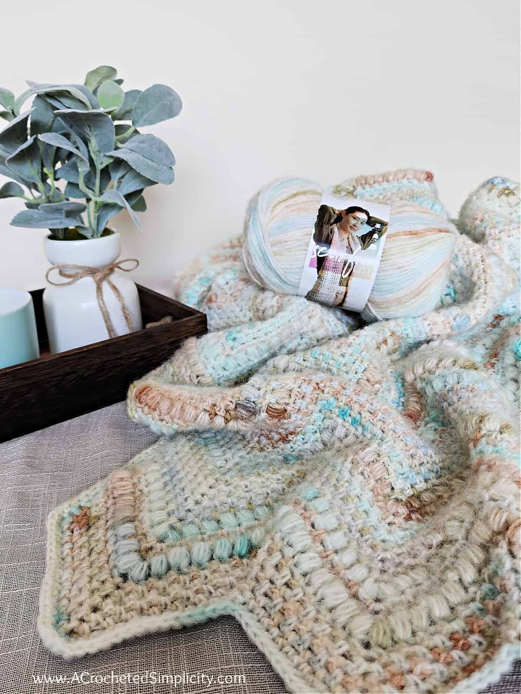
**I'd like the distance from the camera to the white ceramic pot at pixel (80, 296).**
Approximately 0.659 m.

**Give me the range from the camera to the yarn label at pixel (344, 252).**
Approximately 0.641 m.

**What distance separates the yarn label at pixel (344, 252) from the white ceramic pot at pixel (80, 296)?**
Approximately 0.220 m.

